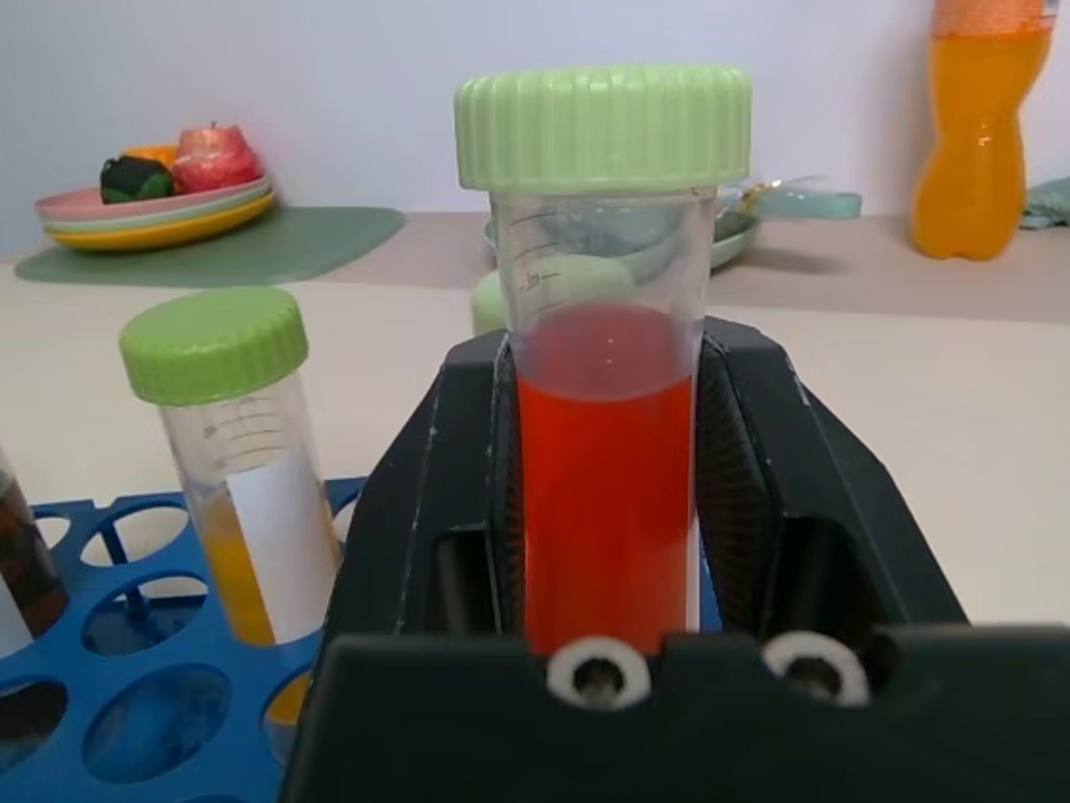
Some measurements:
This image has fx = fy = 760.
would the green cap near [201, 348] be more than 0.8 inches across yes
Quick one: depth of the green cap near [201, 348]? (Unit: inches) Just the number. 5.4
